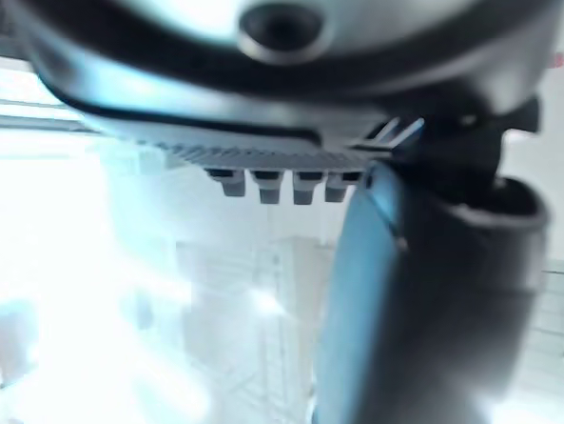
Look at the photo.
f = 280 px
Estimate the extra distance from the camera to the spot at pixel column 347, row 258 compared with the spot at pixel column 555, row 15.
(A) 0.055 meters
(B) 0.027 meters

B

Does the spot at pixel column 527, row 76 appear deeper in the image than the spot at pixel column 330, row 145?
(A) No
(B) Yes

A

If I'm looking through this camera, how far away is the spot at pixel column 298, row 140?
(A) 0.061 meters
(B) 0.037 meters

A

Depth of the spot at pixel column 349, row 308 from the viewer?
(A) 0.062 meters
(B) 0.137 meters
(C) 0.092 meters
(D) 0.204 meters

A

